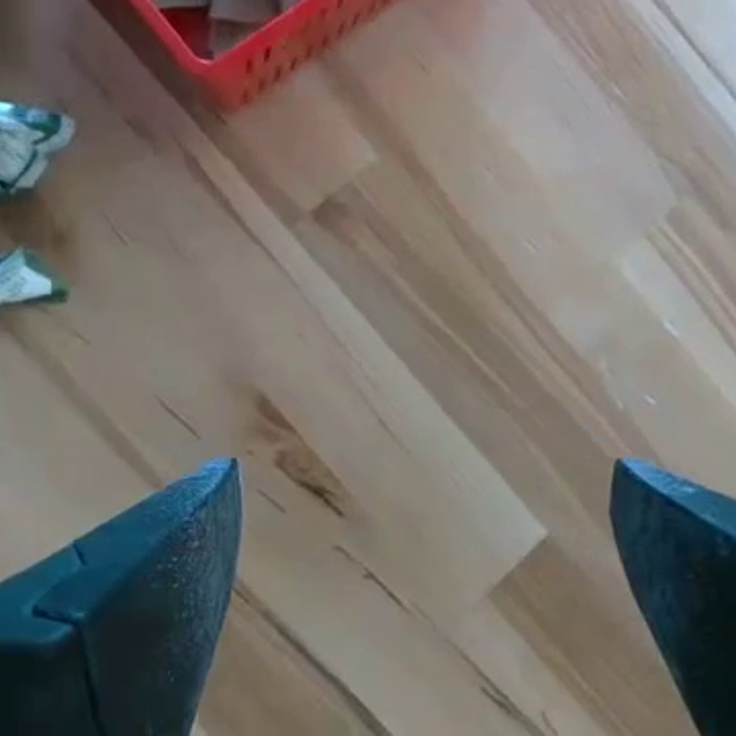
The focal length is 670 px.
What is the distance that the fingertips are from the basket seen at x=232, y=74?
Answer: 14.6 cm.
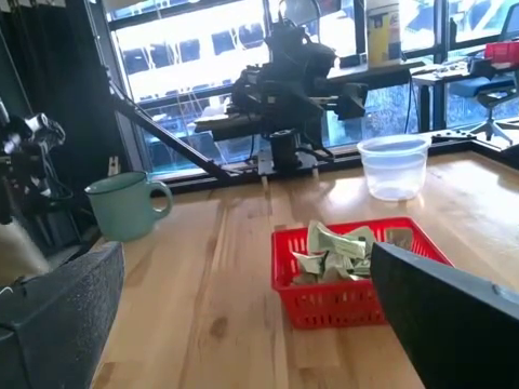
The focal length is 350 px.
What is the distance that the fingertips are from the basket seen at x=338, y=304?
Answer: 24.2 cm.
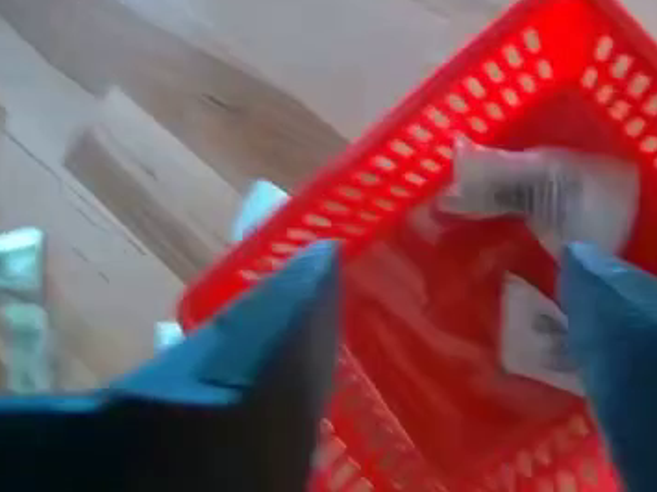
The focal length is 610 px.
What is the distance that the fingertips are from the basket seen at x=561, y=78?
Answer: 11.0 cm.
